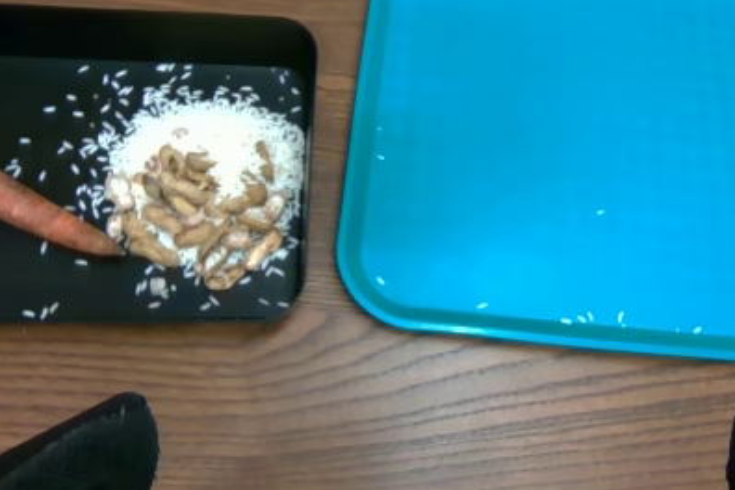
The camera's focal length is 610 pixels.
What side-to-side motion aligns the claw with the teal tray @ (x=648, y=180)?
5 in right
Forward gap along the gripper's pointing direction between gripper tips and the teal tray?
12 in
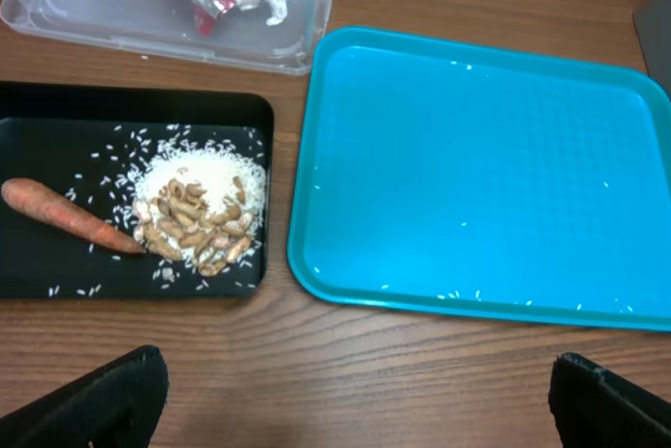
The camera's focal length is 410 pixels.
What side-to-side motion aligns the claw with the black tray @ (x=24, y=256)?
11 in left
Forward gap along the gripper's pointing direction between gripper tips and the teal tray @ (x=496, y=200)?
12 in
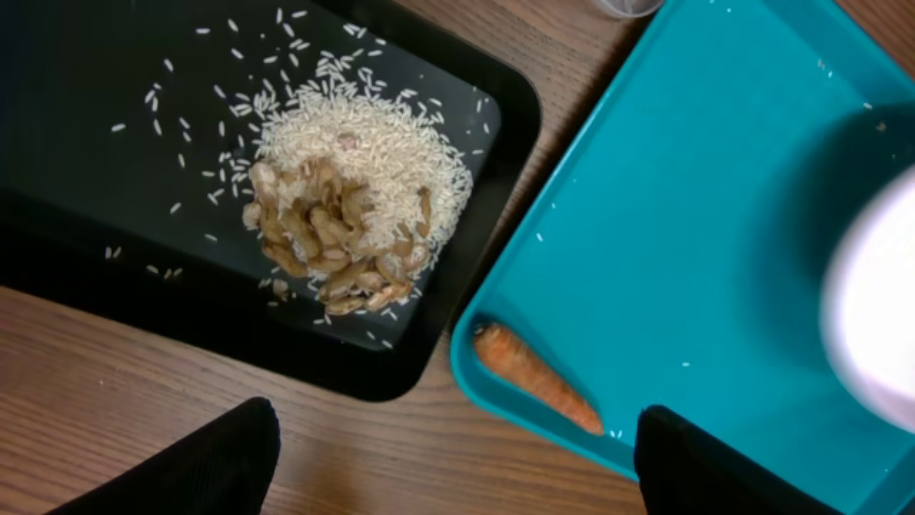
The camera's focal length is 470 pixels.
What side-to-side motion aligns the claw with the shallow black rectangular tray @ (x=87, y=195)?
7 in left
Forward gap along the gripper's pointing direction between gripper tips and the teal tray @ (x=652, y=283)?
8 in
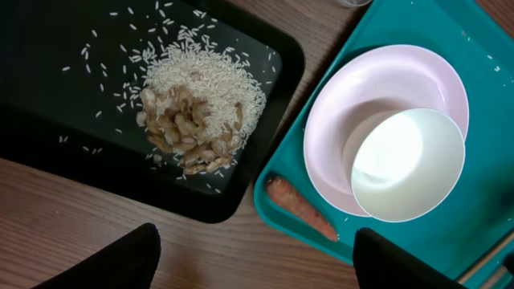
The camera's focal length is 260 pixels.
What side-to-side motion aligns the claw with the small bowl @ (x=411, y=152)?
7 in right
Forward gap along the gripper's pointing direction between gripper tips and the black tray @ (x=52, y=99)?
6 in
